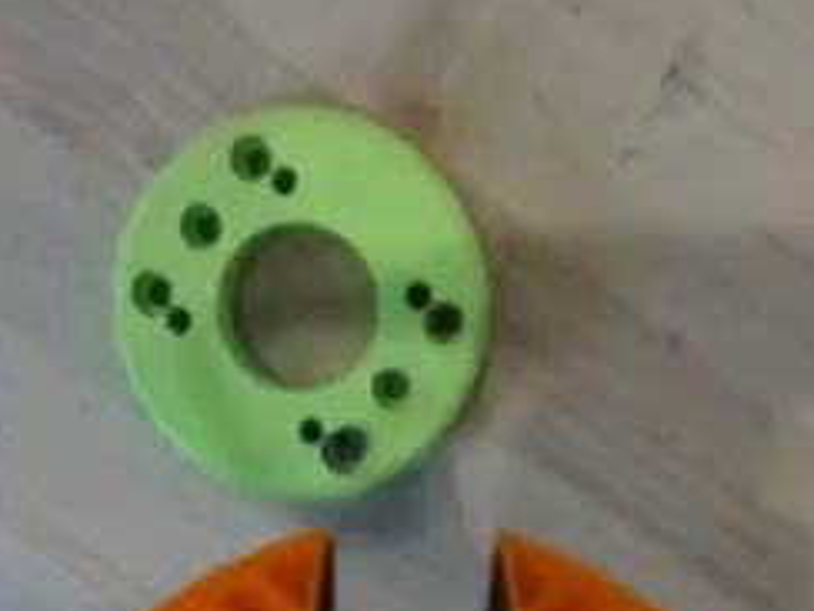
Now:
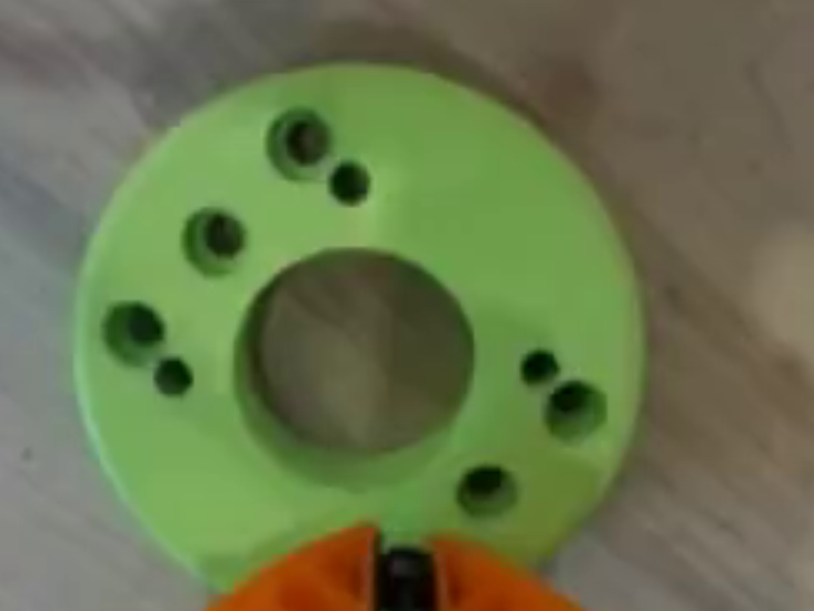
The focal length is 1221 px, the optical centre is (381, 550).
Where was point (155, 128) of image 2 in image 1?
[156, 165]
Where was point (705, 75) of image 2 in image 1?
[506, 101]
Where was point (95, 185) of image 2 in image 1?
[117, 214]
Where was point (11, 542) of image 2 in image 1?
[72, 471]
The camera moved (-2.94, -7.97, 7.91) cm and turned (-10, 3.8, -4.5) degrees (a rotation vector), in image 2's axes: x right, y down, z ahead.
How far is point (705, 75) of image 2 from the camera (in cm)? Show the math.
Match in image 1: (506, 101)
Lens distortion: small
With the camera's turn undone = (506, 101) rotated by (10, -3.8, 4.5) degrees = (478, -147)
Shift in x = 478 - 705 = -227 px
Pixels from centre = 478 - 381 = 97 px
Depth = (focal length × move right - pixels from centre × move ahead) / shift = (1221 × (-2.94) - 97 × 7.91) / (-227) = (-3589.74 - 767.27) / (-227) = -4357.01 / (-227) = 19.2 cm
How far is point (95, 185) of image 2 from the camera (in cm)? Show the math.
Match in image 1: (117, 214)
Lens distortion: small
With the camera's turn undone = (117, 214) rotated by (10, -3.8, 4.5) degrees = (48, -63)
Shift in y = -63 - 185 = -248 px
Pixels from centre = -63 - 550 = -613 px
Depth = (focal length × move down - pixels from centre × move ahead) / shift = (1221 × (-7.97) - (-613) × 7.91) / (-248) = (-9731.37 - (-4848.83)) / (-248) = -4882.54 / (-248) = 19.7 cm
